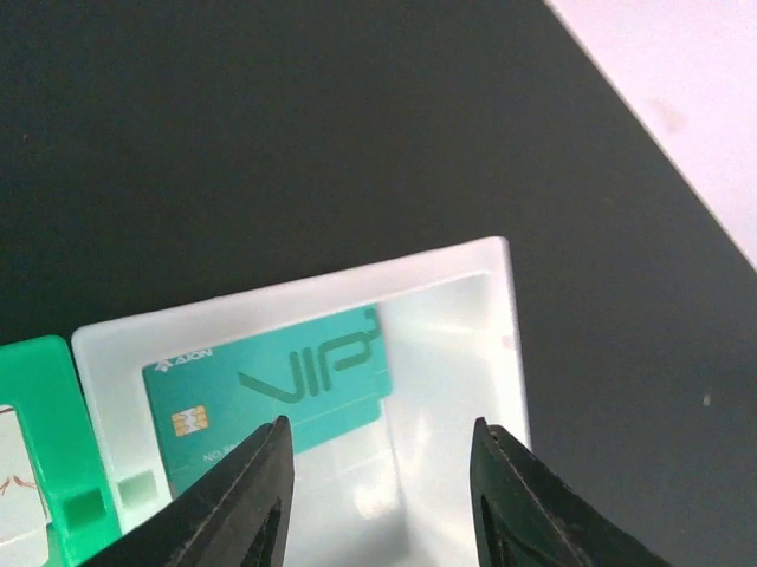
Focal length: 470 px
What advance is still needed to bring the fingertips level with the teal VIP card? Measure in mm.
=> 81mm
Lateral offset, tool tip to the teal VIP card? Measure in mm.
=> 27mm left
